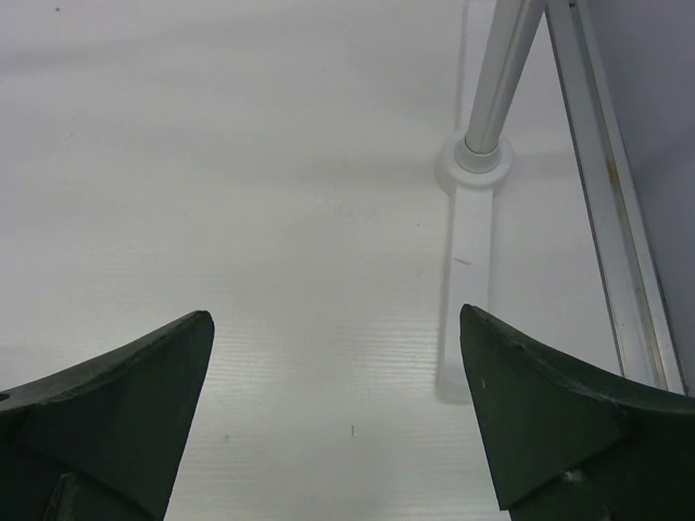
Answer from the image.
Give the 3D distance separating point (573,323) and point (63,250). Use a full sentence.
The real-world distance between point (573,323) and point (63,250) is approximately 416 millimeters.
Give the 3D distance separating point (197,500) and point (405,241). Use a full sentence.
The real-world distance between point (197,500) and point (405,241) is approximately 242 millimeters.
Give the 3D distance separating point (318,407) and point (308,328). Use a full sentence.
The real-world distance between point (318,407) and point (308,328) is approximately 58 millimeters.
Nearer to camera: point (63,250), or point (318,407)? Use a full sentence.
Comparing point (63,250) with point (318,407), the nearer to the camera is point (318,407).
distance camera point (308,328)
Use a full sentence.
The camera sees point (308,328) at a depth of 328 millimeters.
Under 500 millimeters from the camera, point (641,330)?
yes
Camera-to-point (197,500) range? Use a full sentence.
From the viewpoint of this photo, point (197,500) is 293 millimeters away.
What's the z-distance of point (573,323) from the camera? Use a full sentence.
The distance between the lens and point (573,323) is 318 millimeters.
